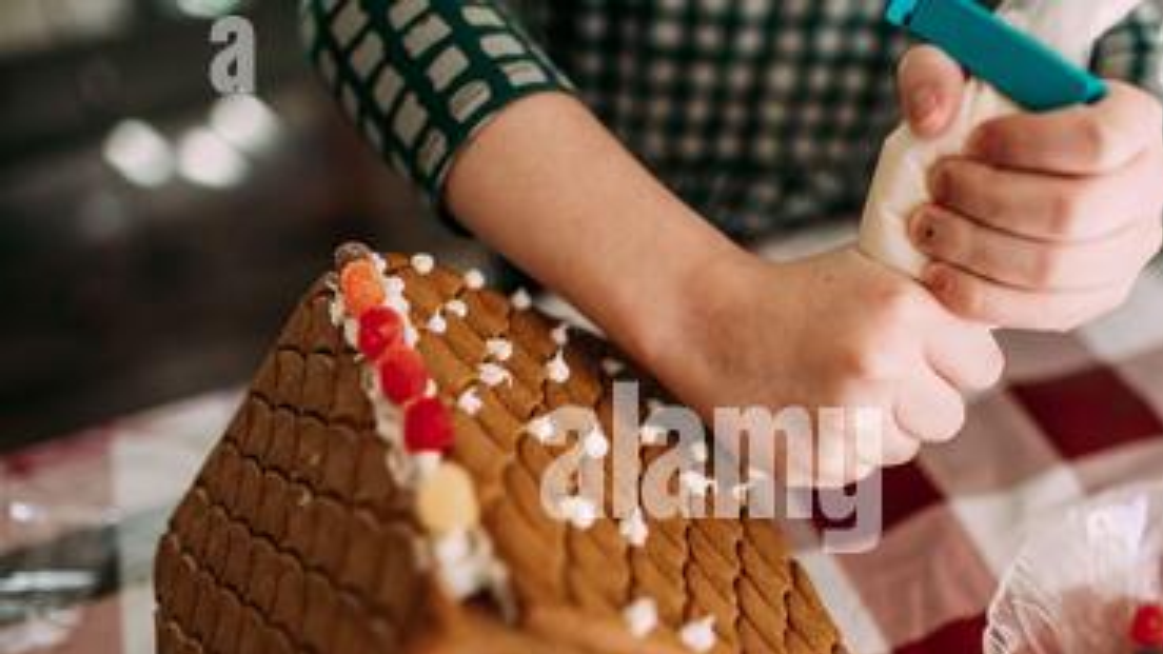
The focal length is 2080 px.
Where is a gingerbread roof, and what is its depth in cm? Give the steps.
Position in the image: (371, 573)
Opposite edges: (162, 611), (769, 522)
Apparent span = √((769 − 162)² + (611 − 522)²) = 613 px
Real span ≈ 15.4 cm
Depth = focal length × real span / apparent span = 2080 × 15.4 / 613 = 52.3 cm
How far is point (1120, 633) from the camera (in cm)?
63.1
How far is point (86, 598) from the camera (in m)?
0.681
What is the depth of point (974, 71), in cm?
51.4
